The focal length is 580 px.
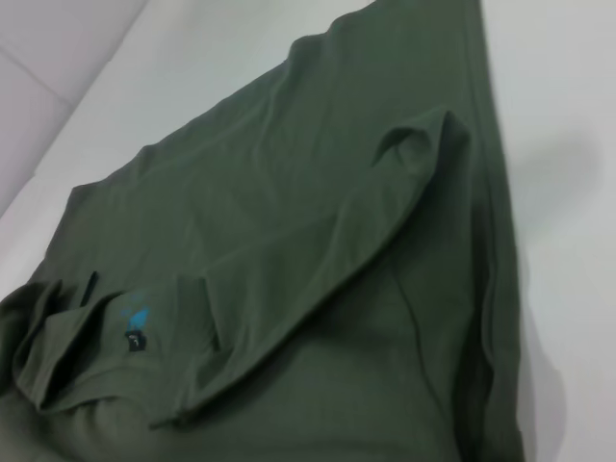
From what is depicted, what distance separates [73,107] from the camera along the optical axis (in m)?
1.15

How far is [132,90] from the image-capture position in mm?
907

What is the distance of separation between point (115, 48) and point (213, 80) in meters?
0.68

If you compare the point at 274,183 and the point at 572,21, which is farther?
the point at 274,183

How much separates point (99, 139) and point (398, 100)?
0.60 metres

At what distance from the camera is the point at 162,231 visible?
1.602 feet

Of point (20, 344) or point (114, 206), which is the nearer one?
point (20, 344)

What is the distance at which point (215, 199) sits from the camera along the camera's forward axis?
18.07 inches

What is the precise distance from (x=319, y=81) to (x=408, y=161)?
0.547 feet

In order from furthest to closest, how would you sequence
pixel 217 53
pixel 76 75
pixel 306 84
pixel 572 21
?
pixel 76 75 → pixel 217 53 → pixel 306 84 → pixel 572 21

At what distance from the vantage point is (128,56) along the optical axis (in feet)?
3.60

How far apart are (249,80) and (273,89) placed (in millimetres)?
78

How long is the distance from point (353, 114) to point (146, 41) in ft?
2.58

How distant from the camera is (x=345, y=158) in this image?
0.38 m

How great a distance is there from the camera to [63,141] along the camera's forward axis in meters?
1.03

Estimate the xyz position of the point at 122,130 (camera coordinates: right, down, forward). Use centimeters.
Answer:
(-26.0, -14.1, 80.1)

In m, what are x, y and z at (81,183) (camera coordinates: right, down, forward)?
(-0.307, -0.067, 0.778)

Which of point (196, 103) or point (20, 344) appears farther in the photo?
point (196, 103)

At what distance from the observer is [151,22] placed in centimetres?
115.1

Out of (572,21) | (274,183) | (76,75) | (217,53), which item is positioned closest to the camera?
(572,21)

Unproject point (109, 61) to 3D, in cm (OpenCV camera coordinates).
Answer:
(-42.3, -35.8, 122.1)

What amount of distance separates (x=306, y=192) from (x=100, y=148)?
0.54 metres

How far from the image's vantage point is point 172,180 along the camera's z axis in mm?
537
